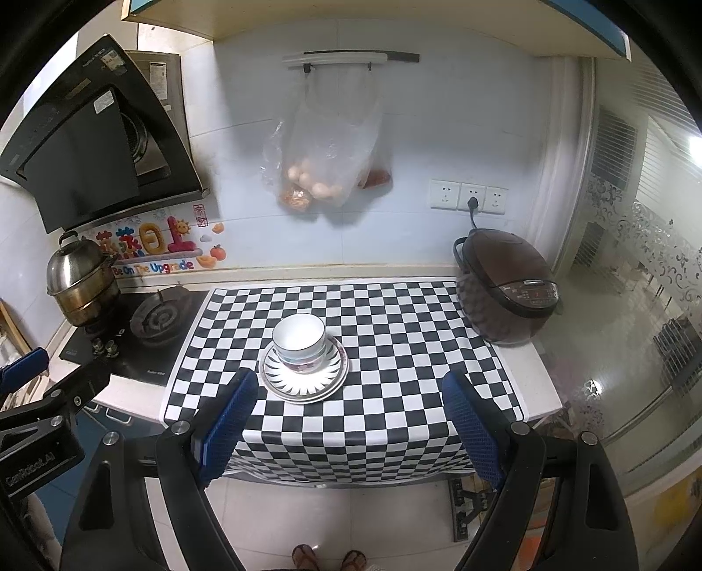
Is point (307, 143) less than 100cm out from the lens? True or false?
true
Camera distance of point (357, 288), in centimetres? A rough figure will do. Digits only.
89
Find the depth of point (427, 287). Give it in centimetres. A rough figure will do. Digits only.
89
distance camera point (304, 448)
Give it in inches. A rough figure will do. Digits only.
20
